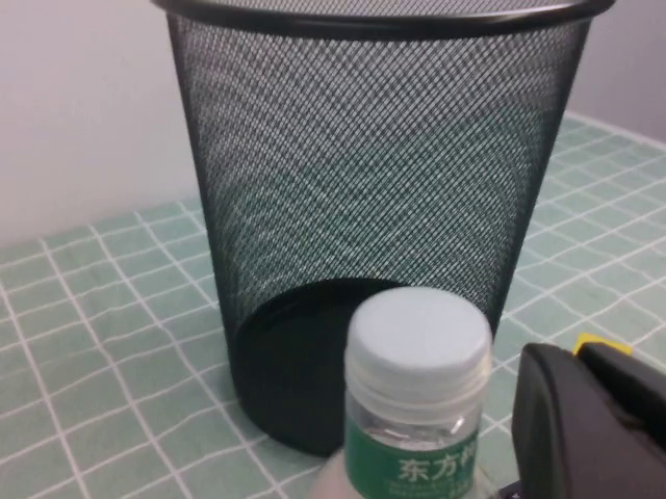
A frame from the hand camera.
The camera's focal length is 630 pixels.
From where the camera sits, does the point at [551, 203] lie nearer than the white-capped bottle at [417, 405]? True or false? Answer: false
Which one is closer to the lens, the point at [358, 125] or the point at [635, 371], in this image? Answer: Of the point at [635, 371] and the point at [358, 125], the one nearer the lens is the point at [635, 371].
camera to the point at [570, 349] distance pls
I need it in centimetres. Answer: The camera sees the point at [570, 349] at a depth of 46.8 cm.
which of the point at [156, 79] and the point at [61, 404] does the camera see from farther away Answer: Between the point at [156, 79] and the point at [61, 404], the greater distance from the camera belongs to the point at [156, 79].
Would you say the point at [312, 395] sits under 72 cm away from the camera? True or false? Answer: true
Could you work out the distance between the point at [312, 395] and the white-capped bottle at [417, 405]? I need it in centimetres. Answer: The Euclidean distance from the point at [312, 395] to the white-capped bottle at [417, 405] measures 20.3 cm.
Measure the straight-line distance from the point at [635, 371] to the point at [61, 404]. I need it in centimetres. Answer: Measured in 3D, the distance from the point at [635, 371] to the point at [61, 404] is 40.4 cm.
